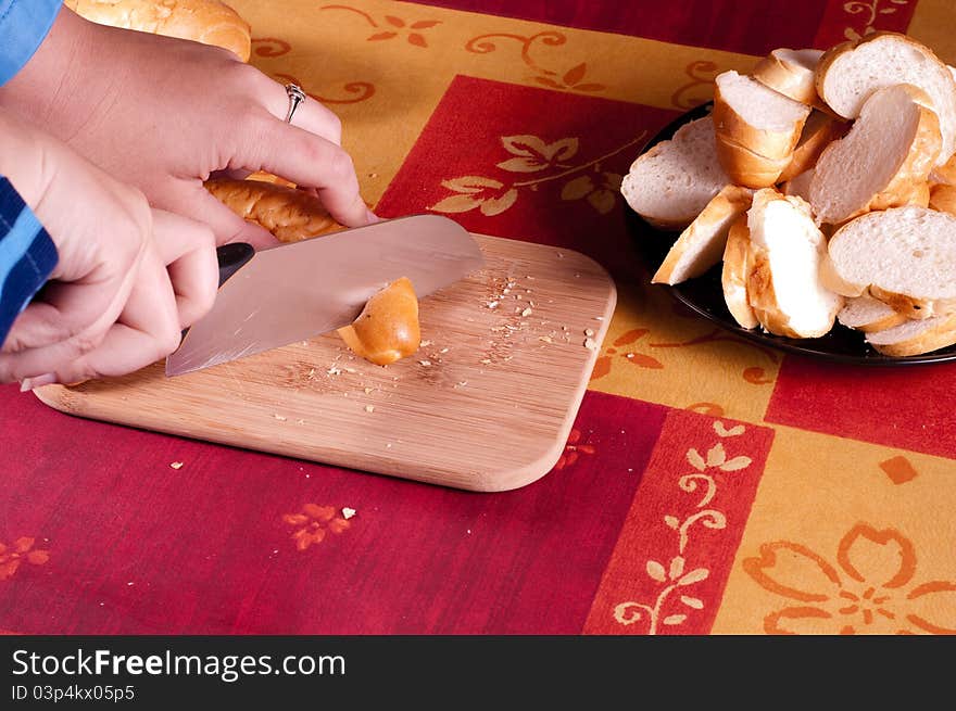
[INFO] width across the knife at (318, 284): 5 cm
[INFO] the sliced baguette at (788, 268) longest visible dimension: 8 cm
